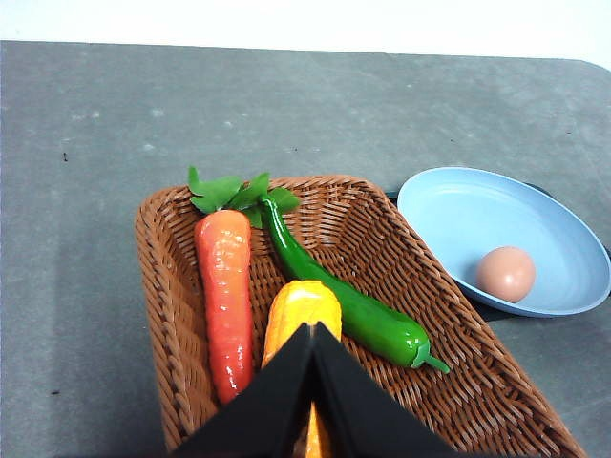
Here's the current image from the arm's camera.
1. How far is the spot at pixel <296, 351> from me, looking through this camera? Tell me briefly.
Its depth is about 4.1 inches.
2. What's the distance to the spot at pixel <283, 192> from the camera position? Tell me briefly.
Around 13.4 inches.
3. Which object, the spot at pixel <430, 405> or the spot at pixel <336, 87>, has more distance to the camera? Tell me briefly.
The spot at pixel <336, 87> is the farther one.
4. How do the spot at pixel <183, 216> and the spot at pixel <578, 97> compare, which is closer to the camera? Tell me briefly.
The spot at pixel <183, 216>, by the look of it.
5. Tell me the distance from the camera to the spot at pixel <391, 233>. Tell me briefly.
Around 13.5 inches.
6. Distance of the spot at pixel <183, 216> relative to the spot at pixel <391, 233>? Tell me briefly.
Close to 6.3 inches.
